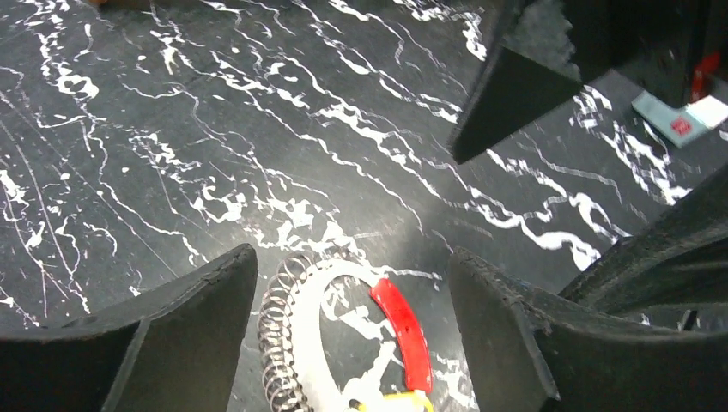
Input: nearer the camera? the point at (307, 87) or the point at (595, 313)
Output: The point at (595, 313)
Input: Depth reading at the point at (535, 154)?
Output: Approx. 0.325 m
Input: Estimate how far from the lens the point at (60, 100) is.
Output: Approx. 0.336 m
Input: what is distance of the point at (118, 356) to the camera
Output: Approx. 0.063 m
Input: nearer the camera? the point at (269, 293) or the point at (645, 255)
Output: The point at (645, 255)
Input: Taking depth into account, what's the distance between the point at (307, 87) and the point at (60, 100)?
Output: Approx. 0.227 m
